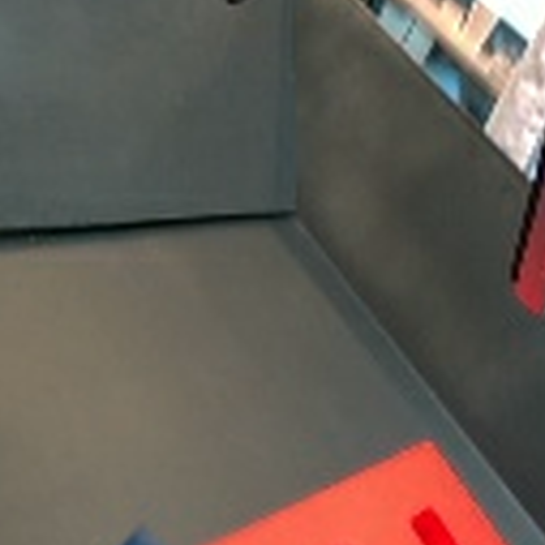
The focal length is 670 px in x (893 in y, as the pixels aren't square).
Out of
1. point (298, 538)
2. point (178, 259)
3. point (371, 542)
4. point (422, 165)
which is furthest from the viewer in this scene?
point (422, 165)

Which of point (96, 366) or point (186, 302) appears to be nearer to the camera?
point (96, 366)

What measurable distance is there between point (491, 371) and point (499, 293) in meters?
0.047

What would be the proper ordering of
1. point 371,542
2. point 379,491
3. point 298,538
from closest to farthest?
1. point 298,538
2. point 371,542
3. point 379,491

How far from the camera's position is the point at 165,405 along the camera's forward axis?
1.278 ft

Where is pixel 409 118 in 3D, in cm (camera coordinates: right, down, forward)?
(11.9, -10.1, 56.8)

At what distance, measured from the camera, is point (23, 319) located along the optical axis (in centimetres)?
37.8

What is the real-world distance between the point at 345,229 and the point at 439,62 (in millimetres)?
2076

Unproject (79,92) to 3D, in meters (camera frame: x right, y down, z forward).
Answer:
(-0.124, -0.089, 0.449)

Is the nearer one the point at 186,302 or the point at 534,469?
the point at 186,302

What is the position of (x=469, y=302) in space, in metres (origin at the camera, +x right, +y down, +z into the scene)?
(0.161, 0.018, 0.532)

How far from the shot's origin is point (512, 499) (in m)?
0.501

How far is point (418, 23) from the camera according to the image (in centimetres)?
253.7

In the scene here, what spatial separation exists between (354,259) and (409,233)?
0.054m

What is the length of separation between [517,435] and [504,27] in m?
2.082

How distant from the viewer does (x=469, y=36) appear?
2.397 m

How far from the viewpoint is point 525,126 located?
555 millimetres

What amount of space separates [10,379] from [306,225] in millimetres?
315

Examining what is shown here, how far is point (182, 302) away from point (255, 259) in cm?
9.4

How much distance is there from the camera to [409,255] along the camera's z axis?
561 millimetres

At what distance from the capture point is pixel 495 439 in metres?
0.514

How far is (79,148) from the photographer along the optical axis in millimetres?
446

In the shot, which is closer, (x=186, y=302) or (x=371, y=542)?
(x=371, y=542)
